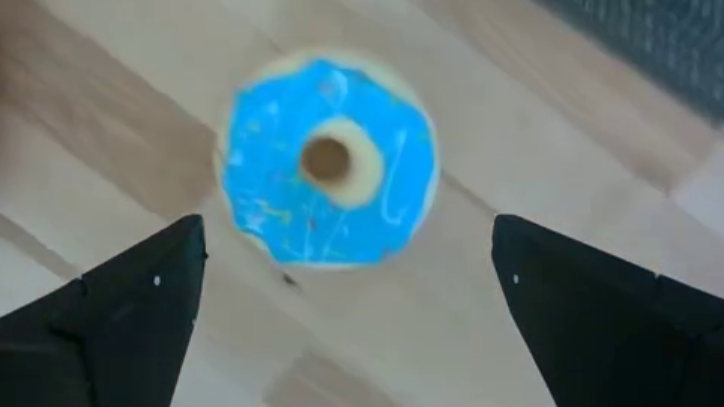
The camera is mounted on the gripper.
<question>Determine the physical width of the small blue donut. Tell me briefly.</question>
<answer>7.3 centimetres or so.</answer>
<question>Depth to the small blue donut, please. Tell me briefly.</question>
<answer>Roughly 17.5 centimetres.</answer>
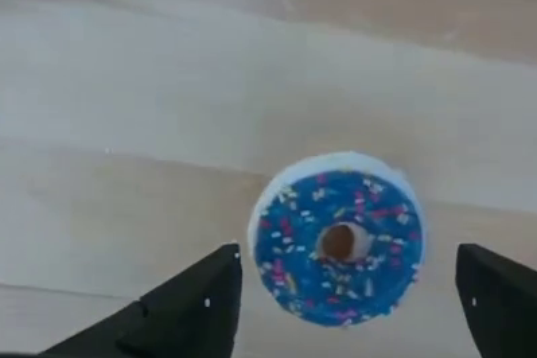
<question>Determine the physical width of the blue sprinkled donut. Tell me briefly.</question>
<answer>4.3 centimetres or so.</answer>
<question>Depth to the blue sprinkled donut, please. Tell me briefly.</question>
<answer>Roughly 11.3 centimetres.</answer>
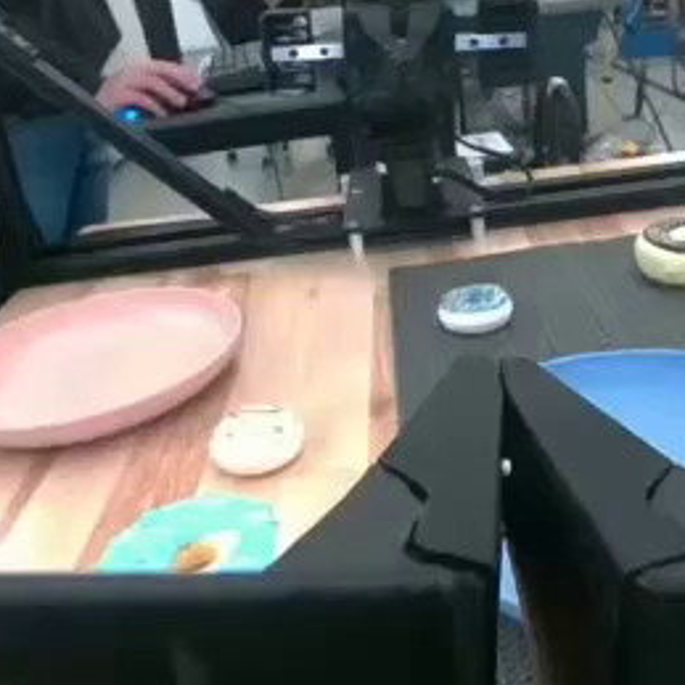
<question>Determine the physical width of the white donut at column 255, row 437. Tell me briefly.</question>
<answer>4.7 centimetres or so.</answer>
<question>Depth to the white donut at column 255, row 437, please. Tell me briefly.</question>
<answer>Roughly 45.0 centimetres.</answer>
